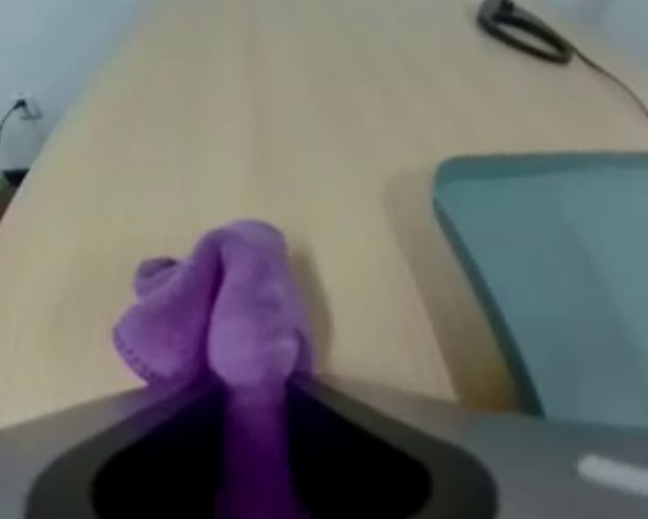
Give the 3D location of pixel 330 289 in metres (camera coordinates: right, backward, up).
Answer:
(0.003, -0.151, -0.013)

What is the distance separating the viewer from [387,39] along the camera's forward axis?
1.109ft

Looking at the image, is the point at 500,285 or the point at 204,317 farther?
the point at 500,285

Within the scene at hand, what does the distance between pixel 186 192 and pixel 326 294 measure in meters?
0.09

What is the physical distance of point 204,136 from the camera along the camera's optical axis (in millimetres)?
191

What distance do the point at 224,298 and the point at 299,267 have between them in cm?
4.7

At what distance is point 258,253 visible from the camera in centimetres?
11.9

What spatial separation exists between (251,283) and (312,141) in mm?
125

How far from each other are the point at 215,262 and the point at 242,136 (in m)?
0.11

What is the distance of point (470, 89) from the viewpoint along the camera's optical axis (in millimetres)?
304

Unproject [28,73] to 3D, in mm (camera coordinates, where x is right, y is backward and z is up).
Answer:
(-784, -607, 505)

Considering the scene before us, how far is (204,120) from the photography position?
19.9 cm

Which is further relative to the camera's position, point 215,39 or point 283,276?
point 215,39

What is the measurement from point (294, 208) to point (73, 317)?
11.6 cm

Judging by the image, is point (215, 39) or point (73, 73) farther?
point (73, 73)

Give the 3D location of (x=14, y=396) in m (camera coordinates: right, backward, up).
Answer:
(-0.110, -0.091, -0.057)

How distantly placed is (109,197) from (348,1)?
1.439 feet

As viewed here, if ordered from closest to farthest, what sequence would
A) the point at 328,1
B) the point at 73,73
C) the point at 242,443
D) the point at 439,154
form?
the point at 242,443 → the point at 439,154 → the point at 328,1 → the point at 73,73

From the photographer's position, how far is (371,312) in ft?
0.49

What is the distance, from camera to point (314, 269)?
15.5 cm

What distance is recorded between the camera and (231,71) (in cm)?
24.2

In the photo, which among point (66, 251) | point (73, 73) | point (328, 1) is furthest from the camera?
point (73, 73)

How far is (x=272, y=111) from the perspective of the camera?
0.22 m
